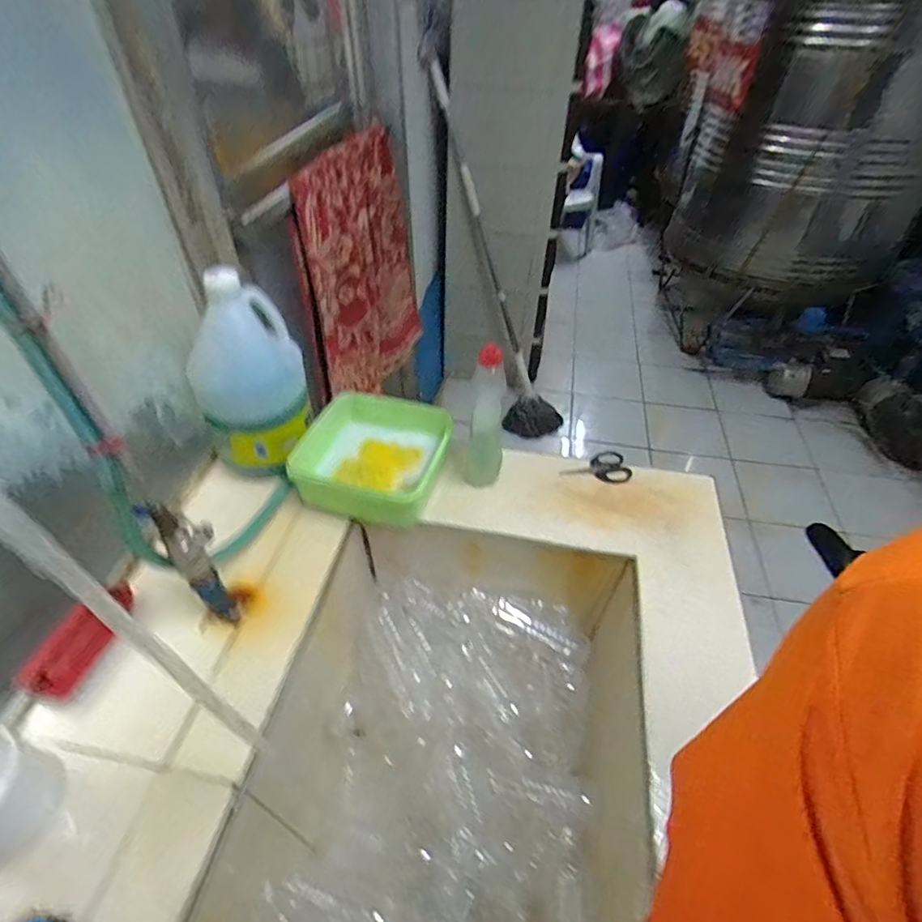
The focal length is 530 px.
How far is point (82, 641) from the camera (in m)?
0.572
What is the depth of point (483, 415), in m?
0.708
